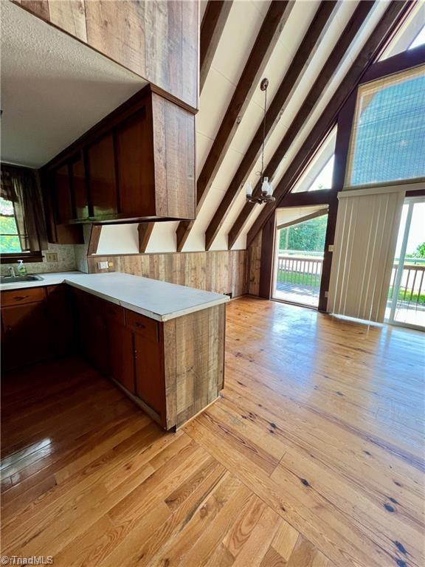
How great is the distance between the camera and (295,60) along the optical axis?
2.70 meters

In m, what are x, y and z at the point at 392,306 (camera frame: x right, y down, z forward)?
(3.01, 0.39, 3.73)

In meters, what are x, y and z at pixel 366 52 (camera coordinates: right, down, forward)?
(2.22, -3.33, 3.22)

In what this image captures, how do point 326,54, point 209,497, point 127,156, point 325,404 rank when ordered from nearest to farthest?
point 209,497
point 127,156
point 325,404
point 326,54

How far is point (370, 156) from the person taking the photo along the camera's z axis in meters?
3.62

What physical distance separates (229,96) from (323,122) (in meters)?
2.11

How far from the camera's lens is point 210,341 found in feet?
5.86

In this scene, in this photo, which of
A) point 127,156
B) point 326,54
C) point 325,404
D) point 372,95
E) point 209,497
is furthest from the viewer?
point 372,95

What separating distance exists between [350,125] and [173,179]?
3.81 meters

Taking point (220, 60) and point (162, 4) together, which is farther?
point (220, 60)

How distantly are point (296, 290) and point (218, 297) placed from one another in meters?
4.66

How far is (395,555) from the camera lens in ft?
3.34

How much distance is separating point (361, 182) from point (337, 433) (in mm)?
3808

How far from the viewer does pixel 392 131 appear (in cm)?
337

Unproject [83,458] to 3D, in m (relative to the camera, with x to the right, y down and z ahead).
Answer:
(-0.84, 1.13, 1.45)

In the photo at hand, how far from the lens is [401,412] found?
188 centimetres

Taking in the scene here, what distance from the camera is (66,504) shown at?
3.91ft

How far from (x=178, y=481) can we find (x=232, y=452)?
0.39 meters

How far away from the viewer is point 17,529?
1.08 m

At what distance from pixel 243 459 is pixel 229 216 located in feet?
12.5

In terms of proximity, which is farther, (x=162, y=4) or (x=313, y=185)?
(x=313, y=185)

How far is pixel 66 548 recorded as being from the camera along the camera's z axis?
3.34 ft

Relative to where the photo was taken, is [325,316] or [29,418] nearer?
[29,418]
